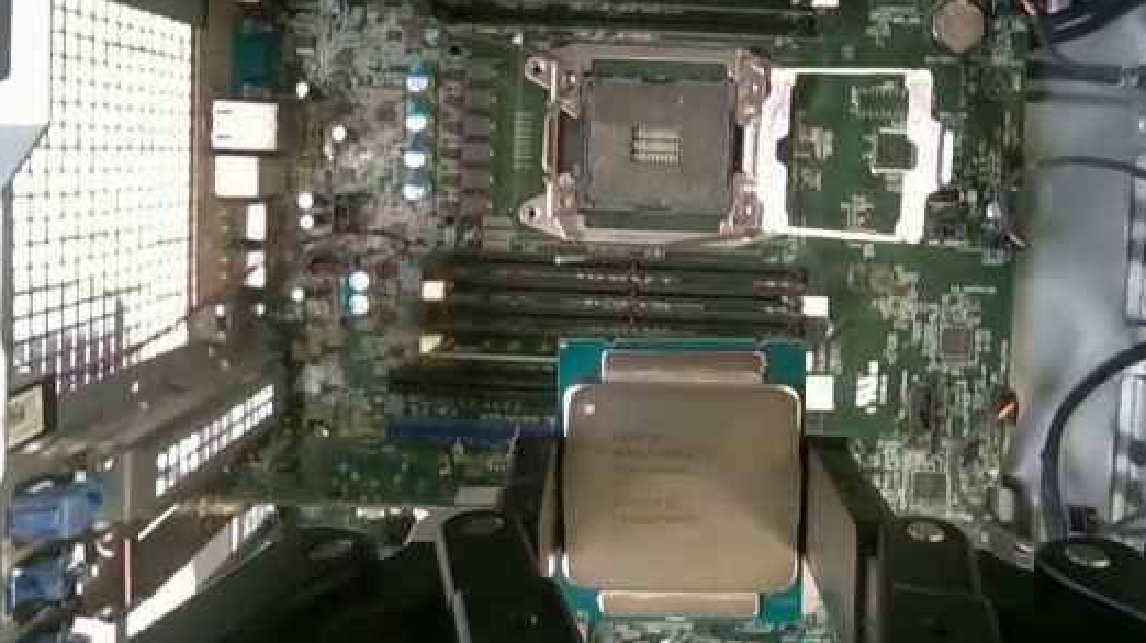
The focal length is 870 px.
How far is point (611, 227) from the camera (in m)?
0.34
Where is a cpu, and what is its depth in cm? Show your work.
Location: (679, 483)
Opposite edges: (673, 614), (678, 344)
Size in pixels = √((678 − 673)² + (614 − 344)²) = 270 px
Physical size ≈ 4.9 cm
Depth = focal length × physical size / size in pixels = 870 × 4.9 / 270 = 15.8 cm
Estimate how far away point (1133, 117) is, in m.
0.35
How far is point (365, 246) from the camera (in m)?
0.34
